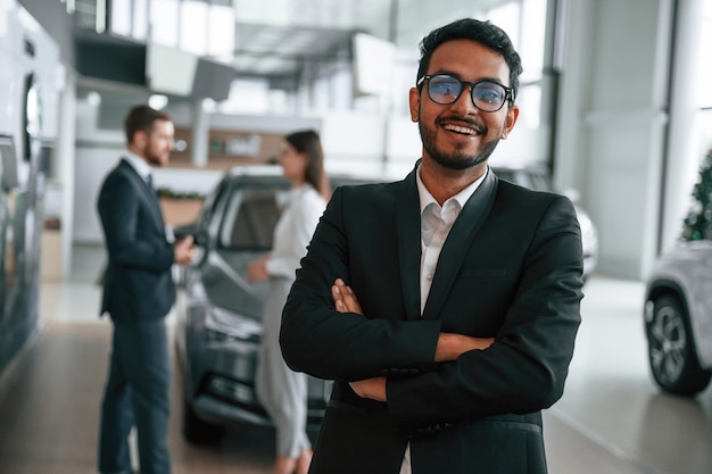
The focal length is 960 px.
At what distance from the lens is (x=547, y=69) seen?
19.4 metres

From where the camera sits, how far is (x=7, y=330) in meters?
6.10

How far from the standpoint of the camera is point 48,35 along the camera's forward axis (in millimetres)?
7812

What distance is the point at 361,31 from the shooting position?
19.9m

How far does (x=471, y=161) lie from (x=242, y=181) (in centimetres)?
401

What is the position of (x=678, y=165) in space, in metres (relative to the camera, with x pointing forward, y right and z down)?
(15.35, 5.17, -1.15)

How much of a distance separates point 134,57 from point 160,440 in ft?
31.9

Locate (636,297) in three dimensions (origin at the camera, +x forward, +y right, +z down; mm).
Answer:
(13234, 3878, 834)

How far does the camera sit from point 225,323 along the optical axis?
4.71 m

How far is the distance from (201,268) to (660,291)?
3454 millimetres

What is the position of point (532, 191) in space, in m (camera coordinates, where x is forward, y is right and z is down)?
(1.84, 0.34, -0.09)

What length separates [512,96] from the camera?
1806 millimetres

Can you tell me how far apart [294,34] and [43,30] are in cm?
1242

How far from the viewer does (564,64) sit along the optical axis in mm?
19109

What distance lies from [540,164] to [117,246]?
1645 centimetres

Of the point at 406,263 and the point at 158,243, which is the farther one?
the point at 158,243

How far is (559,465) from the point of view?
16.4ft

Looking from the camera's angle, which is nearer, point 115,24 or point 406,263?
point 406,263

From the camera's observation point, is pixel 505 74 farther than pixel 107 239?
No

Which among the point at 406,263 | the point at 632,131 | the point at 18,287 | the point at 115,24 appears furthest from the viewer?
the point at 632,131

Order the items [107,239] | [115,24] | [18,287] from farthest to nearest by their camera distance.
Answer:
[115,24] → [18,287] → [107,239]

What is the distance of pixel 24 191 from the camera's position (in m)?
6.57

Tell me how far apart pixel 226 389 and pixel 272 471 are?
0.46 metres
